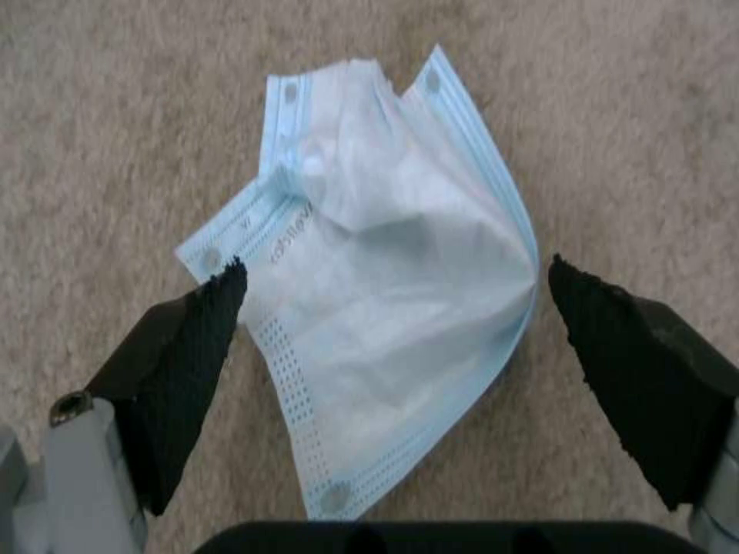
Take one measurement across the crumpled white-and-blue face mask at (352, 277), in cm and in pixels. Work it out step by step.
True size ≈ 10.5 cm
Edges: (248, 330), (518, 194)
Size in the image = √((518 - 248)² + (330 - 194)²) = 302 px
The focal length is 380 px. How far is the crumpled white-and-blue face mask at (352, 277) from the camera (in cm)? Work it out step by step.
Depth = focal length × true size / size in the image = 380 × 10.5 / 302 = 13.2 cm
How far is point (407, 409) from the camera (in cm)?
12.5
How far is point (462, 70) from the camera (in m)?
0.171
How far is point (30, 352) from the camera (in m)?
0.138
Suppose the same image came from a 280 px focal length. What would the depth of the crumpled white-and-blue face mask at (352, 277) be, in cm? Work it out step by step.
Depth = focal length × true size / size in the image = 280 × 10.5 / 302 = 9.7 cm
